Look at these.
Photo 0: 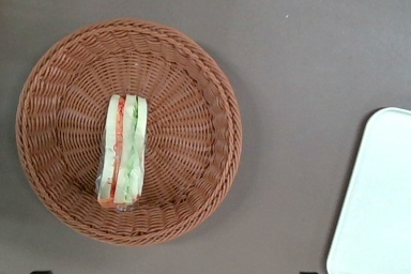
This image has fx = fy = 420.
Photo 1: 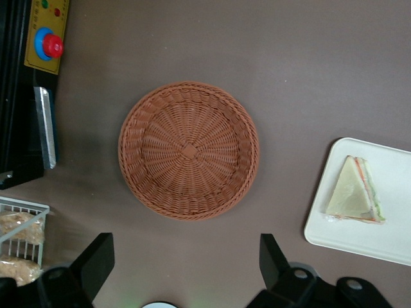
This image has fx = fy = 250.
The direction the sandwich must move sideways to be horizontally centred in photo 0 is right.
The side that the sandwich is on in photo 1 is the right.
